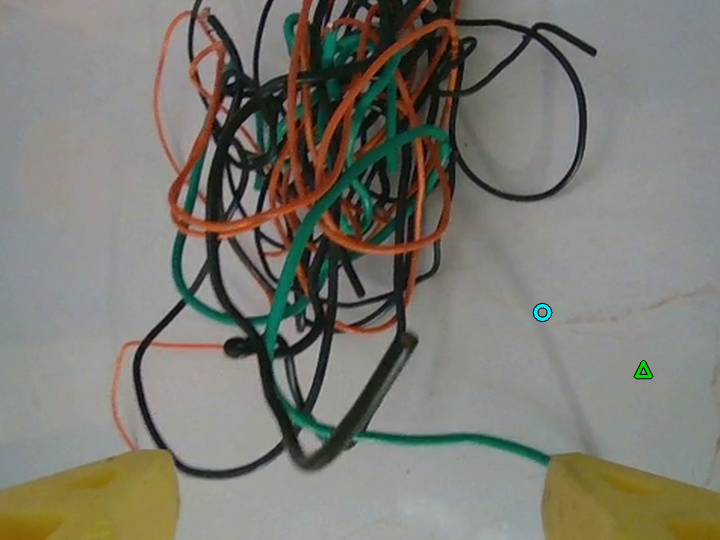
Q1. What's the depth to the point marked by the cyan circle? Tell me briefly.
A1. 16.3cm.

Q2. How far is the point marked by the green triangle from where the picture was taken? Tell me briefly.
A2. Roughly 14.7cm.

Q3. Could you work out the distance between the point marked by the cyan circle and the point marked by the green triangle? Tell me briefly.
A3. Best guess: 2.9cm.

